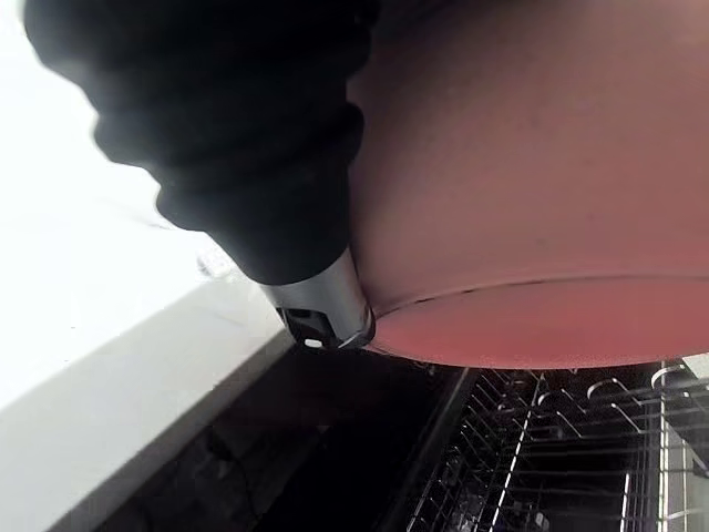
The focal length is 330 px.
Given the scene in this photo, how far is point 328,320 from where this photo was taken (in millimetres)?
79

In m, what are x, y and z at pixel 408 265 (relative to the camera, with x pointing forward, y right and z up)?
(0.086, 0.016, 0.003)

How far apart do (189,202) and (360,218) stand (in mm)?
43

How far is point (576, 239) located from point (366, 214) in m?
0.04

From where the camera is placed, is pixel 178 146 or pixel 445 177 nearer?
pixel 178 146

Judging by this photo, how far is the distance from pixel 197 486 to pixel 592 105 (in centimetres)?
17.9

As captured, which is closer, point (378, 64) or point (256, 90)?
point (256, 90)

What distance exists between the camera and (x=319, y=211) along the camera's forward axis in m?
0.06

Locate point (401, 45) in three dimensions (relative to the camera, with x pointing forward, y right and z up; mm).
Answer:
(61, 10, 42)

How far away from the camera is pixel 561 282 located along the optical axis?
0.10 metres

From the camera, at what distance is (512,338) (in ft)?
0.38

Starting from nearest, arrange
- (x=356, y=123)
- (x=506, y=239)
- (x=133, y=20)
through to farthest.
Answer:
1. (x=133, y=20)
2. (x=356, y=123)
3. (x=506, y=239)

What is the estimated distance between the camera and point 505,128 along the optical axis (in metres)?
0.06

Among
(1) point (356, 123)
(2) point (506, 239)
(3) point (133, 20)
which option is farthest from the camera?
(2) point (506, 239)

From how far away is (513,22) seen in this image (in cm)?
5.5

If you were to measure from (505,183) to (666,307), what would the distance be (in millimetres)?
62

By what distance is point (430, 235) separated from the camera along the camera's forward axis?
7.9 cm

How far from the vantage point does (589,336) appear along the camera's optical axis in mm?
104

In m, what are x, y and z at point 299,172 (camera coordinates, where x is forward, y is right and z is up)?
(0.052, -0.007, 0.016)

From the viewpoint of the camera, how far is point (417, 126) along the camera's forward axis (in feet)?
0.23

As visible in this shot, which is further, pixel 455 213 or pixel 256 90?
pixel 455 213

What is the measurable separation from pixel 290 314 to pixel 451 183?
45 mm

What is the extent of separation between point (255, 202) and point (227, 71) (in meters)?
0.02
